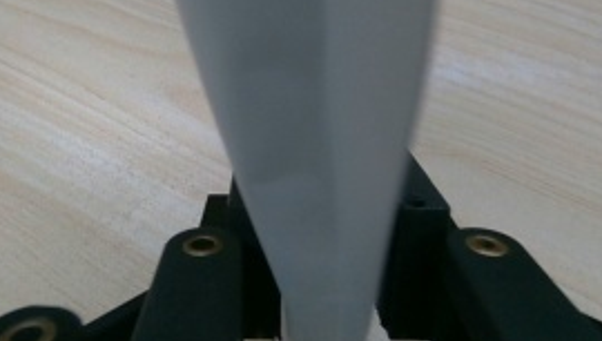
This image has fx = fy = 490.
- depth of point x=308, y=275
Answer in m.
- Maybe 0.073 m.
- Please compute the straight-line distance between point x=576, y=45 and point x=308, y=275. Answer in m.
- My estimate is 0.187 m.
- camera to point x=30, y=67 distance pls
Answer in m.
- Looks like 0.169 m.
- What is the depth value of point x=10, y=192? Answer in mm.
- Its depth is about 141 mm.
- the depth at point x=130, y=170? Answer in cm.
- 14.9 cm from the camera.
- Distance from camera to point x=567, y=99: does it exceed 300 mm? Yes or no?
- No.
